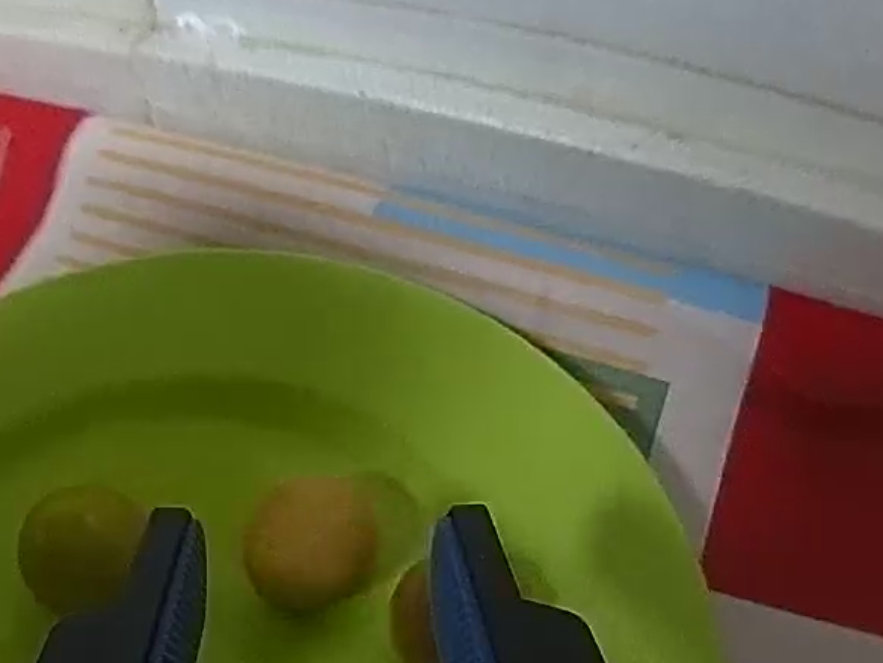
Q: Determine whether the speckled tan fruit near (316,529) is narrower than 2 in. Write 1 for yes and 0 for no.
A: 1
